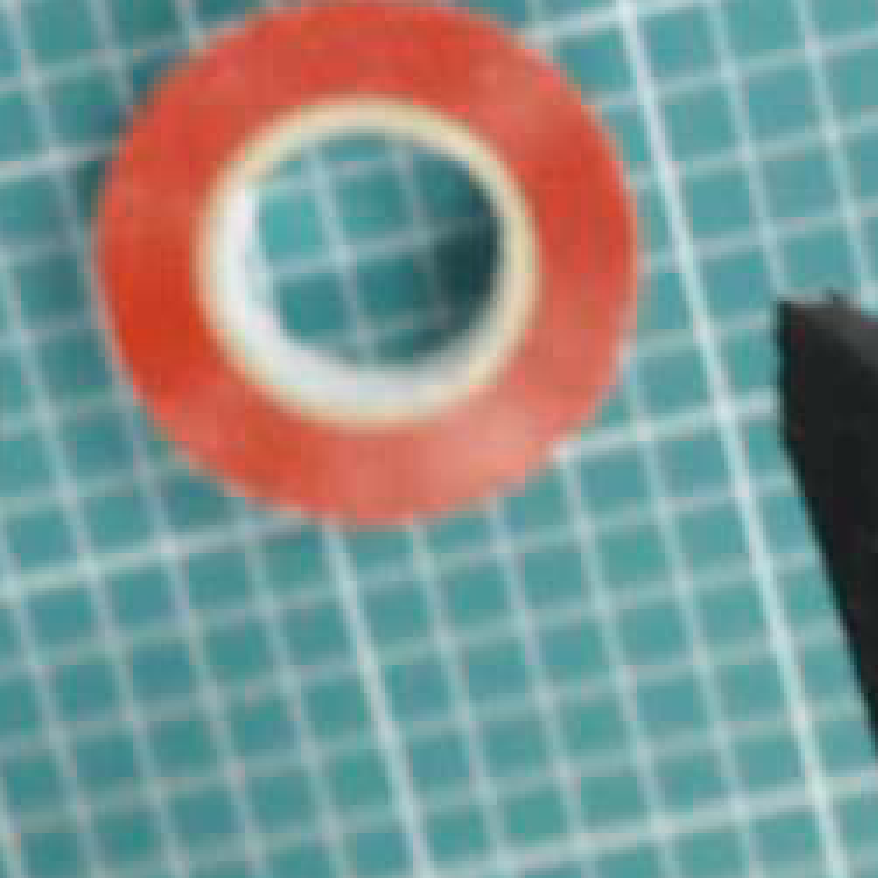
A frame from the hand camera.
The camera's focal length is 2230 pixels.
Q1. the vinyl tape broader than 3 inches
(yes/no)
A1. No

Q2. Guess how far the vinyl tape is from the lens. Answer in a sentence.
A2. The range from the camera to the vinyl tape is 10.1 inches.

